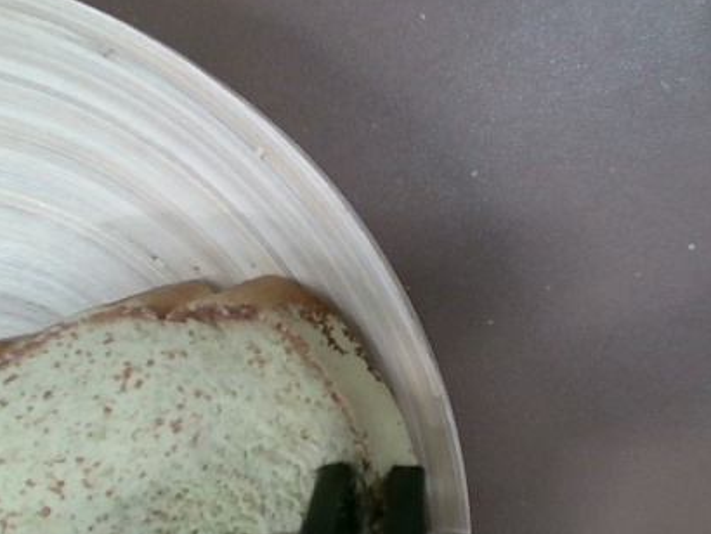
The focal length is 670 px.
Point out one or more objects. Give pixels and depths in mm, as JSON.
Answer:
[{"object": "bread", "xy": [99, 465], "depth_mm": 177}, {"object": "plate", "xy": [32, 188], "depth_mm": 191}]

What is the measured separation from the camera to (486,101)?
187mm

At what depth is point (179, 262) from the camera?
0.188m

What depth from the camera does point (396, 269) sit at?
197 millimetres

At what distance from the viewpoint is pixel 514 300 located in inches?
7.61

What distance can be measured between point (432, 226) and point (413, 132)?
0.027 meters

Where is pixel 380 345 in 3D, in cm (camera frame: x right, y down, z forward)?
(0.7, 2.0, 16.7)

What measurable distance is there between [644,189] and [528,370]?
2.44 inches

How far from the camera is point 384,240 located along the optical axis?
7.75 inches

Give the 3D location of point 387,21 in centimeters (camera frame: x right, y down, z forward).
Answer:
(0.9, -6.9, 18.8)

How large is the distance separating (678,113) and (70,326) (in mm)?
172

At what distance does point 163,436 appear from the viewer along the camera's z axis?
6.77 inches

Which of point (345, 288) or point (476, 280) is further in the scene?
point (476, 280)

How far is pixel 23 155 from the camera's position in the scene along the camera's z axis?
18.6 cm

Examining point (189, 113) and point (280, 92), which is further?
point (280, 92)

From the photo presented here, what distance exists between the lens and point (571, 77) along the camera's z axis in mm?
183

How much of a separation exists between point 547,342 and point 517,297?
16 millimetres
